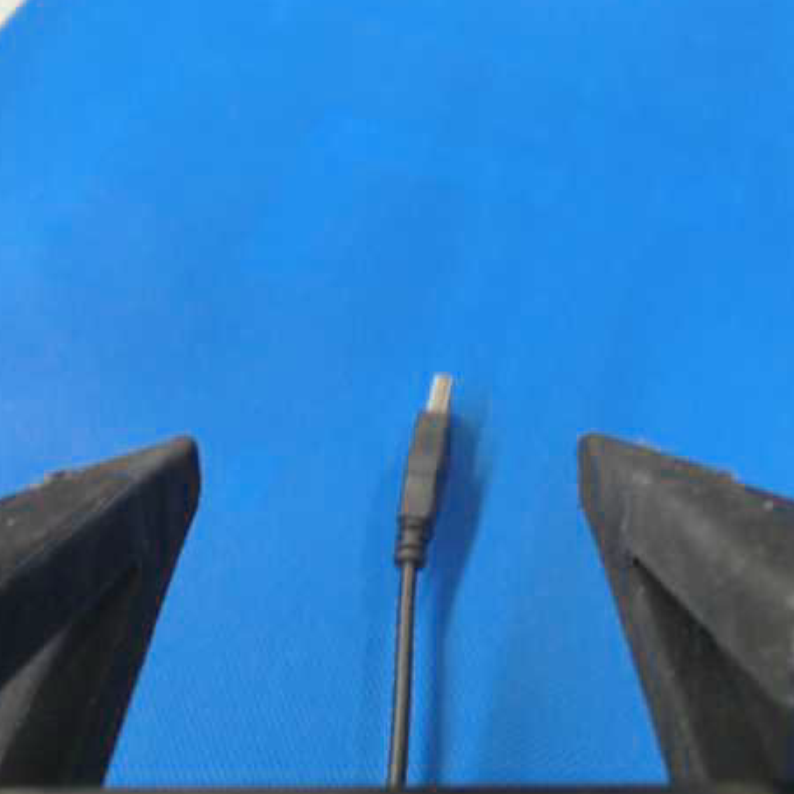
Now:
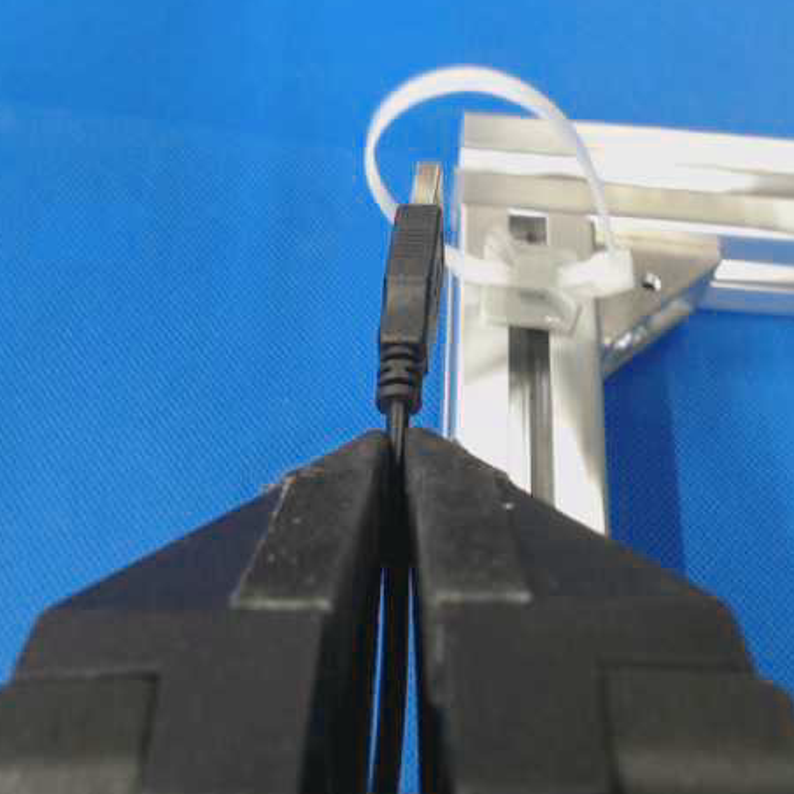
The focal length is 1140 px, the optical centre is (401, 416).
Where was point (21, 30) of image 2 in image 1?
[656, 13]
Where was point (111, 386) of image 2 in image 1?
[744, 292]
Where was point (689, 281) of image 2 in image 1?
out of view
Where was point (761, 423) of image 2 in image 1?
out of view
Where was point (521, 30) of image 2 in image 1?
out of view
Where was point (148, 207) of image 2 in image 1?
[772, 162]
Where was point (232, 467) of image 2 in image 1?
out of view
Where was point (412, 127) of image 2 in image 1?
out of view
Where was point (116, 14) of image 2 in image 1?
[737, 12]
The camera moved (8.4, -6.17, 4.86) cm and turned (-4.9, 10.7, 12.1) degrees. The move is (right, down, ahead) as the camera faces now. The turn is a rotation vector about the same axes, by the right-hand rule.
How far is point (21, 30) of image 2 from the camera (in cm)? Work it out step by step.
Same point in image 1: (656, 13)
Lens distortion: small
Without the rotation = (656, 13) rotated by (4.9, -10.7, -12.1) degrees = (344, -115)
Parallax in x = 344 - 21 = 323 px
Pixels from centre = 344 - 401 = -57 px
Depth = (focal length × move right - pixels from centre × move ahead) / parallax = (1140 × 8.4 - (-57) × 4.86) / 323 = (9576 - (-277.02)) / 323 = 9853.02 / 323 = 30.5 cm
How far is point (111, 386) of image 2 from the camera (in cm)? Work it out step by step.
Same point in image 1: (744, 292)
Lens distortion: small
Without the rotation = (744, 292) rotated by (4.9, -10.7, -12.1) degrees = (484, 153)
Parallax in x = 484 - 111 = 373 px
Pixels from centre = 484 - 401 = 83 px
Depth = (focal length × move right - pixels from centre × move ahead) / parallax = (1140 × 8.4 - 83 × 4.86) / 373 = (9576 - 403.38) / 373 = 9172.62 / 373 = 24.6 cm
